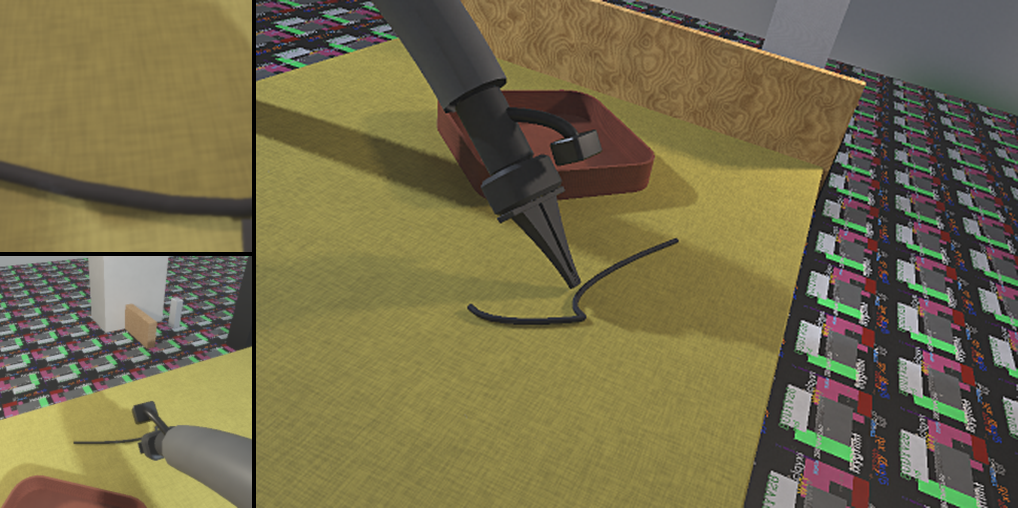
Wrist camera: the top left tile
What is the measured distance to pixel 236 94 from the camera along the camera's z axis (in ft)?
0.490

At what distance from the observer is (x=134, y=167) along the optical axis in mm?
135

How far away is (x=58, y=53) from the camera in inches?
6.62

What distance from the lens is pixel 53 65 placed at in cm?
16.5

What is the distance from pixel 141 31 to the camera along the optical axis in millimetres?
172
